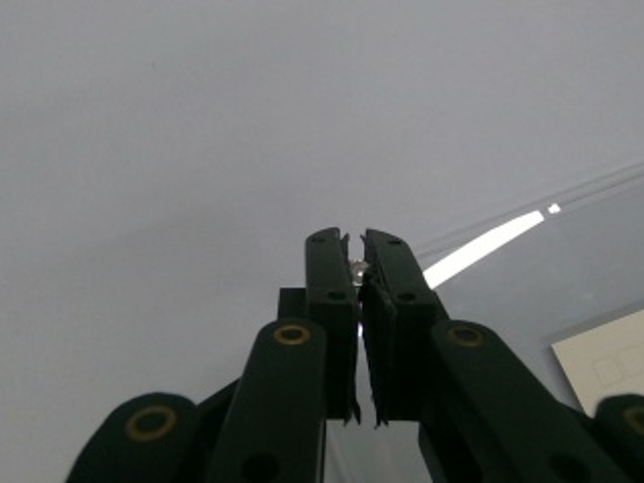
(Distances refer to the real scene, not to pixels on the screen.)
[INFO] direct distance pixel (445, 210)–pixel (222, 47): 12.0 cm.
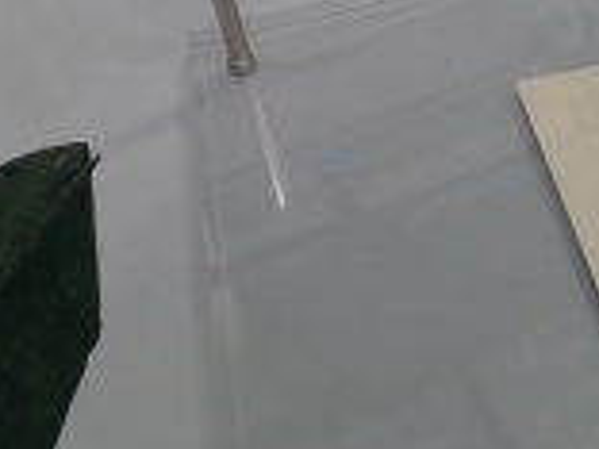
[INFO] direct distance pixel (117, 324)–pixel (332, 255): 5.1 cm.
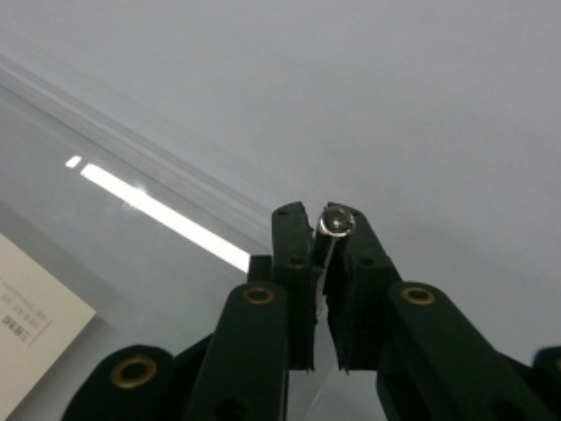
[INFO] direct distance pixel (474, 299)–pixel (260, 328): 10.4 cm.
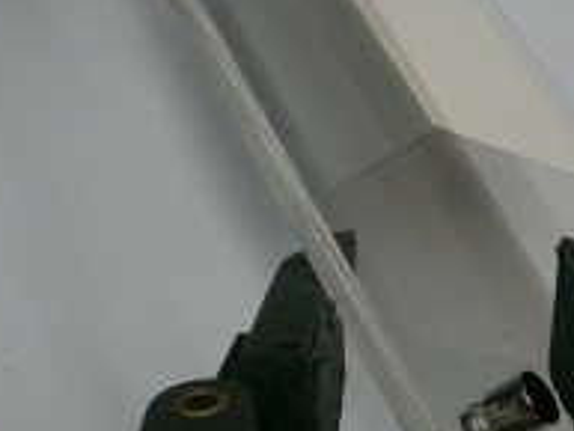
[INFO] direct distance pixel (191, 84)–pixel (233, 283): 8.8 cm.
